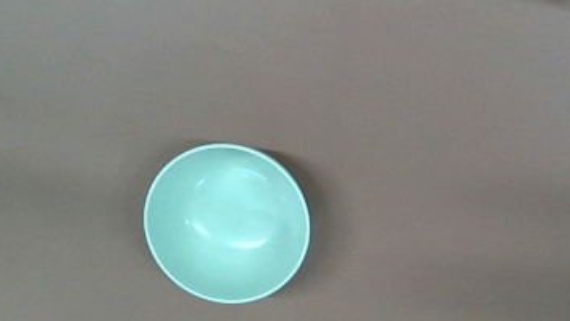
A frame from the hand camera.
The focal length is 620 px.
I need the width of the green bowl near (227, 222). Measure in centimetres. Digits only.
13.5
